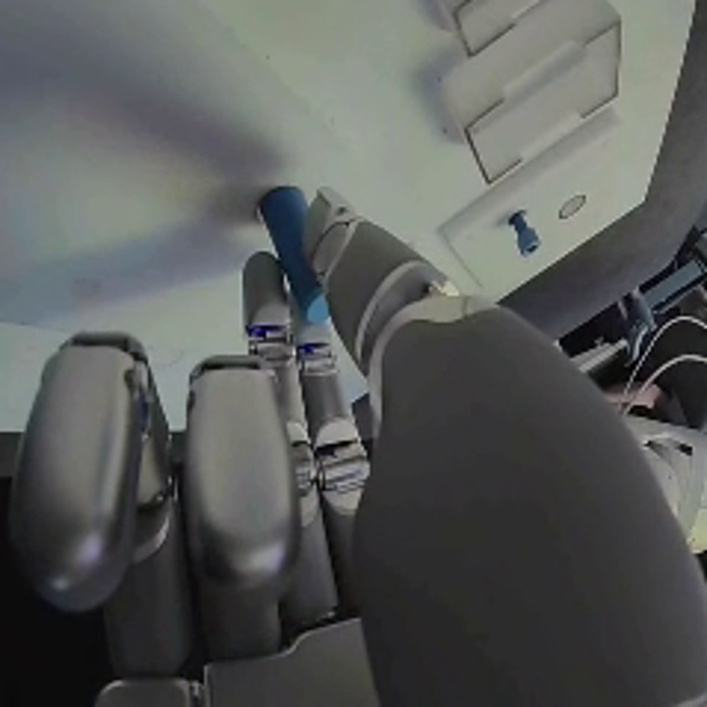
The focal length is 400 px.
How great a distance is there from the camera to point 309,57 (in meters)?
0.110

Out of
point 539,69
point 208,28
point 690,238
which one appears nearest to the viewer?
point 208,28

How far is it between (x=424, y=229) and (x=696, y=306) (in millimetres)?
1683

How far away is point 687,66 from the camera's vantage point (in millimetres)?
155

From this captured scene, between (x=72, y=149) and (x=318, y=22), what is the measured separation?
0.078 metres

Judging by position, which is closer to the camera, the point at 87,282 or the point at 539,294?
the point at 87,282

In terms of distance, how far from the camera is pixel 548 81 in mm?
123

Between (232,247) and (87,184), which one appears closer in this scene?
(87,184)

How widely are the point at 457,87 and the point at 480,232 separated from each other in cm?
10.6

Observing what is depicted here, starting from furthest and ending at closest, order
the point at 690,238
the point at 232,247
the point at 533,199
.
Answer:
the point at 690,238
the point at 533,199
the point at 232,247

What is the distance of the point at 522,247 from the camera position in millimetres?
213

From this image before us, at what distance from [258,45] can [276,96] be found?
17 millimetres

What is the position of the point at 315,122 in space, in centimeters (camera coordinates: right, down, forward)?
(-1.5, -6.4, 13.1)

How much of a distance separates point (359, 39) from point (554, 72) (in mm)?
72

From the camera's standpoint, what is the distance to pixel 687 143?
23.1cm

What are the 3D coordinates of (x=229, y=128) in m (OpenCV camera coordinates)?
(-0.041, -0.058, 0.119)

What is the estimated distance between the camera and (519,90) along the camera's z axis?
4.85 inches

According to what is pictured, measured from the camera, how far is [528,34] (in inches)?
4.22

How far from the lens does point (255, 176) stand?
0.139 m

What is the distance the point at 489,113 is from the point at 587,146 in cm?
10.0

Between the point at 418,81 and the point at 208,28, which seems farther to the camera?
the point at 418,81

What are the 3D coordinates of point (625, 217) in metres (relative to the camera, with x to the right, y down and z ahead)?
(0.251, -0.107, 0.308)

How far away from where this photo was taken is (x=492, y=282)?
29.4 cm
